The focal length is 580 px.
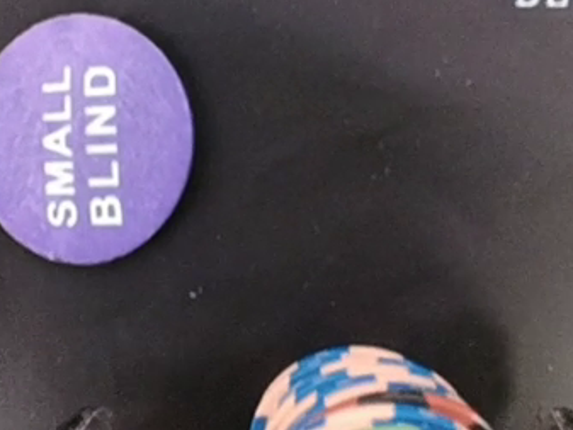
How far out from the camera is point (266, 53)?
0.101m

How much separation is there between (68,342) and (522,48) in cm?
10.6

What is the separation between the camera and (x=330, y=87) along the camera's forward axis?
3.99 inches

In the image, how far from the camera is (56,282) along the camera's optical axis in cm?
11.0

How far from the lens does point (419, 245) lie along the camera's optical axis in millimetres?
104

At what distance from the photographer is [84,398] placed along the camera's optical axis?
11.3 centimetres

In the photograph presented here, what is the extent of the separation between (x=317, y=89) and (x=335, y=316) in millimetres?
42

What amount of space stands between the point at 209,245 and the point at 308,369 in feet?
0.095

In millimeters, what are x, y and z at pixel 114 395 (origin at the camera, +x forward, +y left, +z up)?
(113, 35, -37)

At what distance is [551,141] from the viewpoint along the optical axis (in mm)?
100

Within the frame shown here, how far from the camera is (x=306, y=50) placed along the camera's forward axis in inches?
3.96

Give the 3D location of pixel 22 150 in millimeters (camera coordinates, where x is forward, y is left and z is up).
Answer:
(104, 51, 11)

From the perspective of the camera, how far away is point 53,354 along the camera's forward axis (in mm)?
112

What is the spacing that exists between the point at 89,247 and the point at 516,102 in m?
0.084

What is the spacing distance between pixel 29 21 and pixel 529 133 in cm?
9.9

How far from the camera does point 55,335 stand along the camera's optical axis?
0.112m

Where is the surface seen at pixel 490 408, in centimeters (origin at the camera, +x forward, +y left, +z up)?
(10.8, -4.0, -4.0)

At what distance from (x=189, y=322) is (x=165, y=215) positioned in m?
0.021
